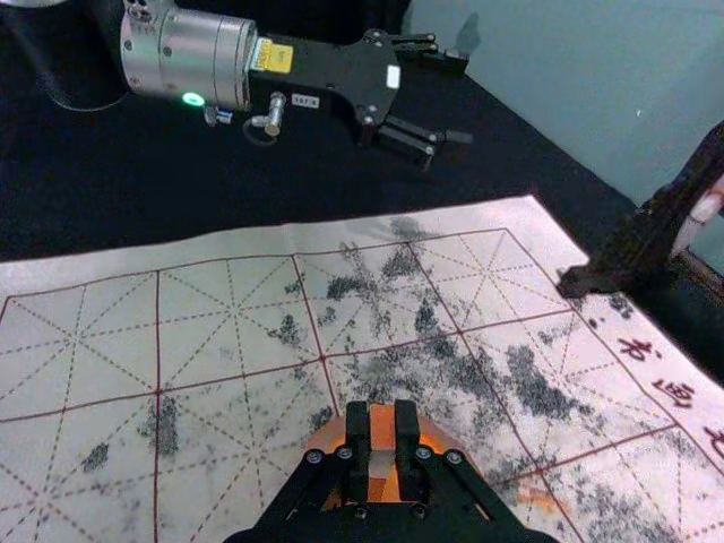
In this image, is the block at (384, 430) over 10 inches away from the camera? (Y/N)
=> N.
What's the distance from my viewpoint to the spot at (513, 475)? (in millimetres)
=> Roughly 239 millimetres.
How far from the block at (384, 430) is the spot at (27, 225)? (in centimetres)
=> Roughly 34.4 centimetres.
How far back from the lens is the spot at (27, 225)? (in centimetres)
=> Roughly 34.7 centimetres.
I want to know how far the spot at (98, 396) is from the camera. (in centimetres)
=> Roughly 25.2 centimetres.
